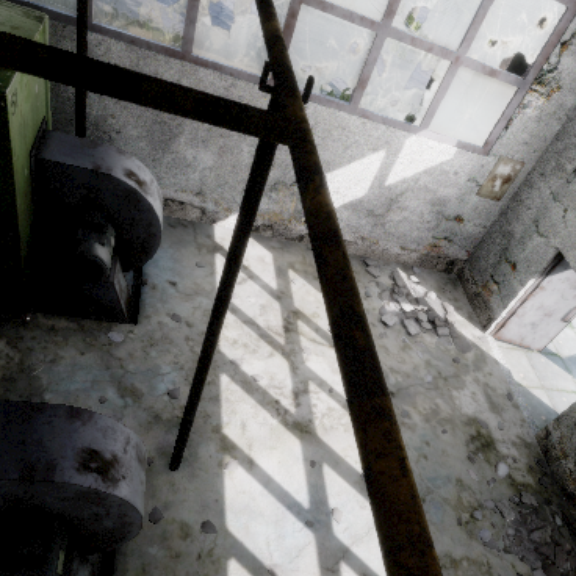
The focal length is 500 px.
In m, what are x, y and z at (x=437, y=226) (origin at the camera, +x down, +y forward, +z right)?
(-1.18, 10.24, 3.05)

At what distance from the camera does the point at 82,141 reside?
6730mm

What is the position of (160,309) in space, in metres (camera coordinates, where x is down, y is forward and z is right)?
(0.38, 7.69, -1.89)

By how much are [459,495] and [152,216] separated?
5.71 meters

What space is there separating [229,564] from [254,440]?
1.64m

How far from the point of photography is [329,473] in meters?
6.37

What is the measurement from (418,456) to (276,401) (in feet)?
7.45

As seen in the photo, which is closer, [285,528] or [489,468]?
[285,528]

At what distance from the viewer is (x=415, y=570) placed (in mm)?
1019

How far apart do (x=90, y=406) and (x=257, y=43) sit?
15.3 meters

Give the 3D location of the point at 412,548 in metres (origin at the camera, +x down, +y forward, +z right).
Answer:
(0.60, 1.05, 0.29)

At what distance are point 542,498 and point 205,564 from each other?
17.1ft

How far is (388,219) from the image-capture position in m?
10.0

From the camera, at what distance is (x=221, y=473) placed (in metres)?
5.93

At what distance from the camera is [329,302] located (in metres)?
1.70

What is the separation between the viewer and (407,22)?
93.5 feet

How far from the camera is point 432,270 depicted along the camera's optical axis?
11022 mm

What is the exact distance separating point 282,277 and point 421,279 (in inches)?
129

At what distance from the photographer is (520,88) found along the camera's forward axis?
8.60 meters

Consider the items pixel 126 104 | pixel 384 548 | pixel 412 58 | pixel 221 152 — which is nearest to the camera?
pixel 384 548

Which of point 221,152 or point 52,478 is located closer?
point 52,478

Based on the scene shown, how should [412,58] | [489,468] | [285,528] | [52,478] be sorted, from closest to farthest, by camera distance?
[52,478], [285,528], [489,468], [412,58]
